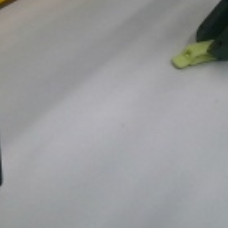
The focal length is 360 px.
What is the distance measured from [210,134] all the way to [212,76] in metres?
0.059

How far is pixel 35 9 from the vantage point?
329 mm

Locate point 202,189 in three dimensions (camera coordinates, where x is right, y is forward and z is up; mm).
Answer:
(52, 216, -44)

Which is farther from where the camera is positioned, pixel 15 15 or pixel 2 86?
pixel 15 15

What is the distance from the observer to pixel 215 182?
0.720ft

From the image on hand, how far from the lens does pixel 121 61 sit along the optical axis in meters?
0.288

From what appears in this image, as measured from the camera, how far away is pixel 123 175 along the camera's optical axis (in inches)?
8.55

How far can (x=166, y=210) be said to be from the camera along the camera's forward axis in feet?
0.672

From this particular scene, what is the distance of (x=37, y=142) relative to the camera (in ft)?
0.751

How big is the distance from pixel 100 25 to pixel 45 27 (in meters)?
0.048

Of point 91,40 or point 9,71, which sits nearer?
point 9,71

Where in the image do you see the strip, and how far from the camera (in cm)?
(192, 56), 28.3 cm

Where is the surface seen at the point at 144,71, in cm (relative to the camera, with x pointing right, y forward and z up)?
(2.3, 28.2, 3.3)

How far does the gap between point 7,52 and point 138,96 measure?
11.2 cm

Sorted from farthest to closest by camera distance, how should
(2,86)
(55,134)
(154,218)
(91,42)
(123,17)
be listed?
(123,17), (91,42), (2,86), (55,134), (154,218)

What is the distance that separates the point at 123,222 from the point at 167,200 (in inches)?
1.16

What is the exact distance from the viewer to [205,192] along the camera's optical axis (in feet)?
0.704

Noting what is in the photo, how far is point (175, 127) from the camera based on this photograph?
0.805 ft
